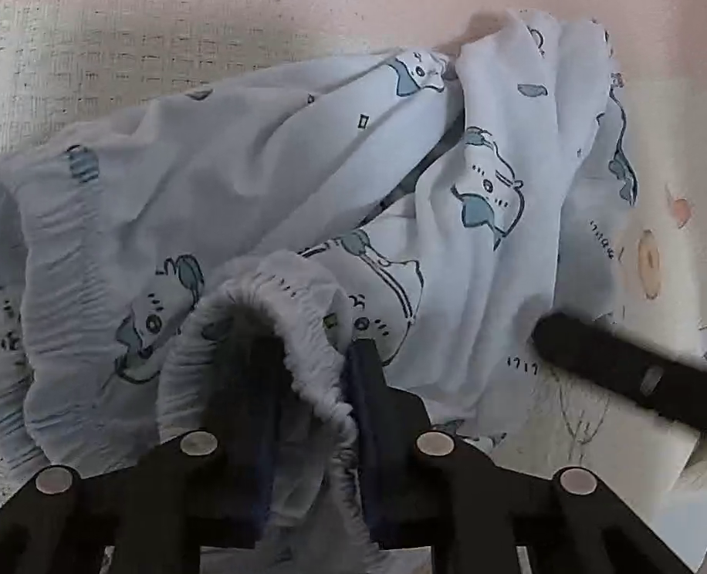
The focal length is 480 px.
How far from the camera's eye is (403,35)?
209 millimetres

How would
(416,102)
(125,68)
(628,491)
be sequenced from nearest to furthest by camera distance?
(125,68)
(416,102)
(628,491)

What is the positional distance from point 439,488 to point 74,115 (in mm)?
133

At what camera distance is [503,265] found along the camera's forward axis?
0.159m

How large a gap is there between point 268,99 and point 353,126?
2.8cm

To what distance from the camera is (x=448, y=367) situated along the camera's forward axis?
150mm

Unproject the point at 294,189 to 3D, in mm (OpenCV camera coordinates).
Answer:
(-17, -28, 133)

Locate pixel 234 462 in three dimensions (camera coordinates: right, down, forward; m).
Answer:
(-0.020, 0.032, 0.078)

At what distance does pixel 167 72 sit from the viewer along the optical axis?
0.439 feet

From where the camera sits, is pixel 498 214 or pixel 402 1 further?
pixel 402 1

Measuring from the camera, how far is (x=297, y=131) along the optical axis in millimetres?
133

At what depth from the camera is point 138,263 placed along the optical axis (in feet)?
0.362

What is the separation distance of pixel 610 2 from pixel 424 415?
50.7 centimetres

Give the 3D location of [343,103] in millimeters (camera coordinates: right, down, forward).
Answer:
(-3, -57, 139)

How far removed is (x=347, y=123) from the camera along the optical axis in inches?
5.49

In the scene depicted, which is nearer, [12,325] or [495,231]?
[12,325]

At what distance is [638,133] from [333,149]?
40.6 cm

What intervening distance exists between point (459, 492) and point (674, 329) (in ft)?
1.363

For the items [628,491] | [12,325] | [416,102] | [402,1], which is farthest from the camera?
[628,491]

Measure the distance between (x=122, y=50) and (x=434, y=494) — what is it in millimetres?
150

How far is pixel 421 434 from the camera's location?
3.46 inches

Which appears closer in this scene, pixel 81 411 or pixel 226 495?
pixel 226 495

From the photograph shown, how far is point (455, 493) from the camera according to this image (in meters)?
0.073
